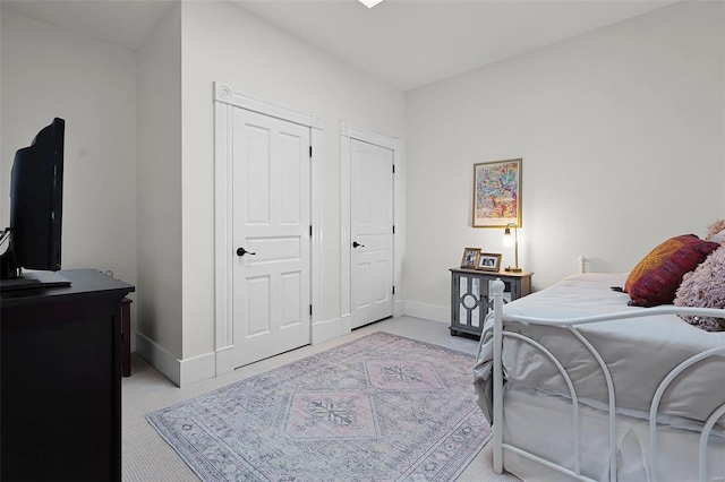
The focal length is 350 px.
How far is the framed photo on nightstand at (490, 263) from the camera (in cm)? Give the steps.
Endpoints: (477, 261), (501, 261)
True span ≈ 24.2 cm
Span in pixels = 501 − 477 = 24 px
Distance from the camera = focal length × true span ÷ span in pixels = 350 × 24.2 ÷ 24 = 352.9 cm
